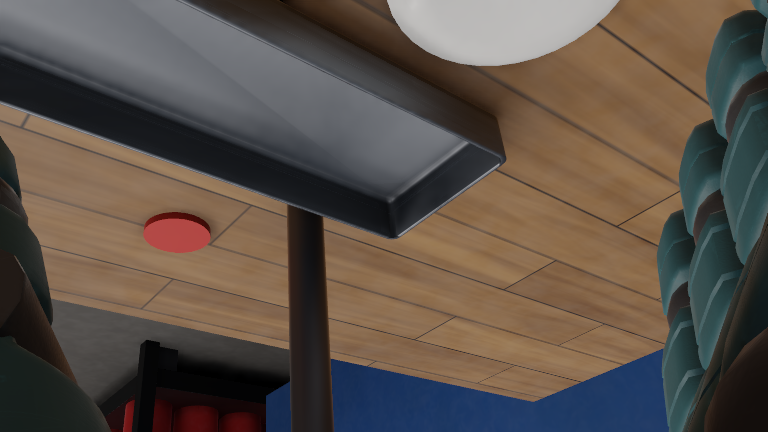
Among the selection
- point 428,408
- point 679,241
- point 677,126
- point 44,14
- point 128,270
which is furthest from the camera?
point 428,408

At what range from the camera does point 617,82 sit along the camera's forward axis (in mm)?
628

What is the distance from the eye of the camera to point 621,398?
4.904ft

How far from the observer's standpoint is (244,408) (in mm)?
3217

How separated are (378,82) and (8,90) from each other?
269mm

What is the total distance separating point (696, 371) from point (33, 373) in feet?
0.422

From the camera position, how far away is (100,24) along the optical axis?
51.9 cm

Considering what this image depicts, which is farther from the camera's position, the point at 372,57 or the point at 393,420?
the point at 393,420

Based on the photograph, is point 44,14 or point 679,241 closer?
point 679,241

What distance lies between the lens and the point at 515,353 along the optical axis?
1.141 meters

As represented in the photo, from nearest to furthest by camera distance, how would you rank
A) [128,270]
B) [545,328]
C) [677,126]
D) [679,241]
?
[679,241]
[677,126]
[128,270]
[545,328]

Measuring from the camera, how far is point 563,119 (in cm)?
66.4

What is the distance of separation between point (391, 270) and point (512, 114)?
0.295 m

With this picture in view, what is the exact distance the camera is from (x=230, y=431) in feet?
10.530

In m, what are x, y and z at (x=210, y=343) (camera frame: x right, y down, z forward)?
(-0.732, 0.538, 3.036)

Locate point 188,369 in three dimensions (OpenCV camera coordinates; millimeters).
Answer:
(-883, 693, 3248)

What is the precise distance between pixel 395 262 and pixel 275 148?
26.3 cm

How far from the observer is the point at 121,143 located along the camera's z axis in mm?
562

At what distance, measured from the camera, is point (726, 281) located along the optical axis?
0.446 feet

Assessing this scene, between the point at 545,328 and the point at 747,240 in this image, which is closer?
the point at 747,240

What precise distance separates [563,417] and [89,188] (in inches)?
48.28

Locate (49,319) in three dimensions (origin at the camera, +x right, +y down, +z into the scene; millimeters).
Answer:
(-62, 19, 134)

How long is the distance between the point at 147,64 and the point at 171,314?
44.9 cm
